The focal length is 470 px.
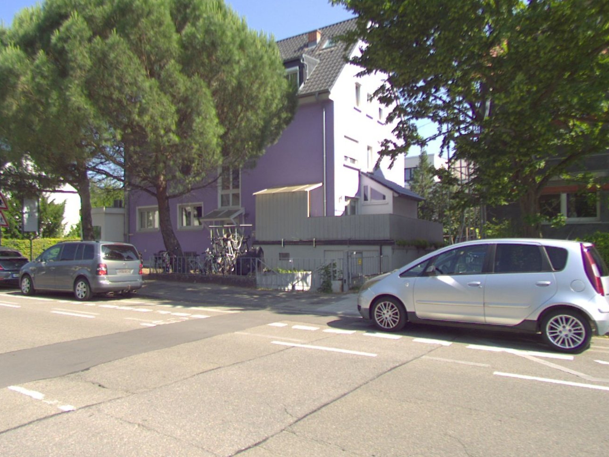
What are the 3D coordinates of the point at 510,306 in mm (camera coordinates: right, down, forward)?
(2940, 1087, 7097)

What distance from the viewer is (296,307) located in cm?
1135

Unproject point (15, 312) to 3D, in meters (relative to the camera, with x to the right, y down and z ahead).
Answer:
(-6.61, 1.87, 10.03)

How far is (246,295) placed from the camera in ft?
46.0

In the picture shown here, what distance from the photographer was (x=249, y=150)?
1536 centimetres

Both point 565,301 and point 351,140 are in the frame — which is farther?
point 351,140

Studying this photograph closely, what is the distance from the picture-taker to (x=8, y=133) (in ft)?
50.3

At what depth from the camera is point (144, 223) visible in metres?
26.9

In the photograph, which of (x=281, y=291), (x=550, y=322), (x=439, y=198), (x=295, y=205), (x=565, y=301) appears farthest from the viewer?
(x=439, y=198)

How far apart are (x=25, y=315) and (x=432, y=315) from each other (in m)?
8.27

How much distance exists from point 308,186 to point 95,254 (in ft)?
34.6

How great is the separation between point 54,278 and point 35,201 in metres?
11.2

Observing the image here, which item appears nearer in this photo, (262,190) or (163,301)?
(163,301)

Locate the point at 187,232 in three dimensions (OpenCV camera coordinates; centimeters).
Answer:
(-630, 22, 2465)

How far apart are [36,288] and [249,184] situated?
11682mm

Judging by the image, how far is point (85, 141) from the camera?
13.5 metres

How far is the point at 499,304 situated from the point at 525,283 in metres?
0.47

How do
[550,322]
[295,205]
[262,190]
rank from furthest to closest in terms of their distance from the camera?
[262,190] > [295,205] > [550,322]

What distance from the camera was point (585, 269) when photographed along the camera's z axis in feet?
22.1

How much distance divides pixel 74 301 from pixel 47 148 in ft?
19.2

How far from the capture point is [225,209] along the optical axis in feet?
77.0

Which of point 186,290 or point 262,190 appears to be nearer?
point 186,290

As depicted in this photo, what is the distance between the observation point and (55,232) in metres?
38.9
